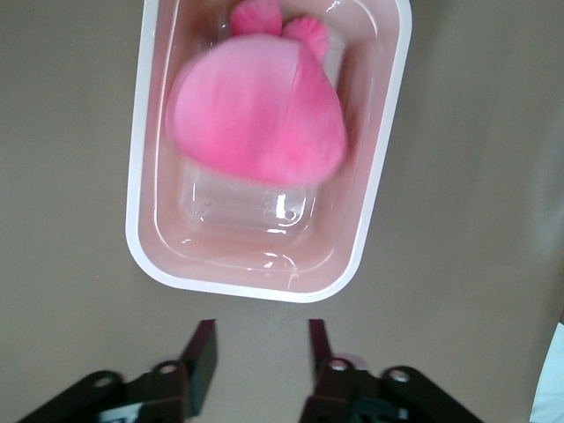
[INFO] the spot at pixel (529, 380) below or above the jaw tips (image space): below
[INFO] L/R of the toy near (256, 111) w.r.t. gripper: left
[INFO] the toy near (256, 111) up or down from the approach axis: up
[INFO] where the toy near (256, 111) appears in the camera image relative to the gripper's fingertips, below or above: above
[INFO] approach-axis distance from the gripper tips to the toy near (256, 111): 6.4in
